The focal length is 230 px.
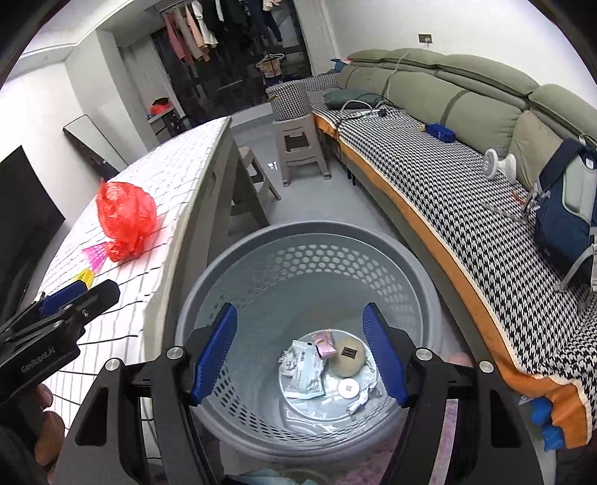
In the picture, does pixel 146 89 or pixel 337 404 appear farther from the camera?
pixel 146 89

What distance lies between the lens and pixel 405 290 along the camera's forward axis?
22.3 centimetres

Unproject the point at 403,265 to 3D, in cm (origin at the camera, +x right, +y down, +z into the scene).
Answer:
(10.5, 1.1, 21.6)

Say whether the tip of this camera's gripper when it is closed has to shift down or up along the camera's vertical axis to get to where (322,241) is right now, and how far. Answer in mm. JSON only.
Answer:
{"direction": "up", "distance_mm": 54}

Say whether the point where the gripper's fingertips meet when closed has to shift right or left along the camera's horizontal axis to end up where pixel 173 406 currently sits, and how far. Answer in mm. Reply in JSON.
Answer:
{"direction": "left", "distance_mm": 38}

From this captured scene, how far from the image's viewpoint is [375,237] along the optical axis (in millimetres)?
242

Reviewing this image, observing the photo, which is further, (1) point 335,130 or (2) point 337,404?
(1) point 335,130

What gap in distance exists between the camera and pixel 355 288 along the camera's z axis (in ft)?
1.036

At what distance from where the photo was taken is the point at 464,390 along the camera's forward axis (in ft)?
0.184

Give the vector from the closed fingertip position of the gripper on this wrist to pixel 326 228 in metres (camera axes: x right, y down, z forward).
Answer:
(0.032, -0.070, 0.149)

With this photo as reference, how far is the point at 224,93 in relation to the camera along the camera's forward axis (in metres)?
2.784

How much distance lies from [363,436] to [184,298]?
0.803 feet

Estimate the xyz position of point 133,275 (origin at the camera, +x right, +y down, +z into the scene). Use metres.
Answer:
(-0.234, 0.029, 0.262)

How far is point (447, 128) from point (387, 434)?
4.325ft

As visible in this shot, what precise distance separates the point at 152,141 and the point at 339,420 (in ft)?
9.292

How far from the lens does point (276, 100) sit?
4.128 feet

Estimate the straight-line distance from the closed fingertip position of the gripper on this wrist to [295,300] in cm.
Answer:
23.8

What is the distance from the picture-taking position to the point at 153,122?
2.146 metres

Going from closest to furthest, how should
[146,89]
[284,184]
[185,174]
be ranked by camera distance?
[185,174]
[284,184]
[146,89]

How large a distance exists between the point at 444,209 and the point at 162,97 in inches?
148.18

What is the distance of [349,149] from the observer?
1.094 meters

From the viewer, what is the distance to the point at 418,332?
0.598 ft

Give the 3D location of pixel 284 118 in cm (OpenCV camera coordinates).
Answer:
(-10.3, -91.9, 134.6)

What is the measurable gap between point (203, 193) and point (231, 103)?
3.516 meters

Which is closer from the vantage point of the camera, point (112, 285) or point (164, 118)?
point (112, 285)

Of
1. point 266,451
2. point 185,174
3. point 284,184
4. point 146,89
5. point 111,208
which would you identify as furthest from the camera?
point 146,89

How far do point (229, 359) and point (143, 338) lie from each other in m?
0.129
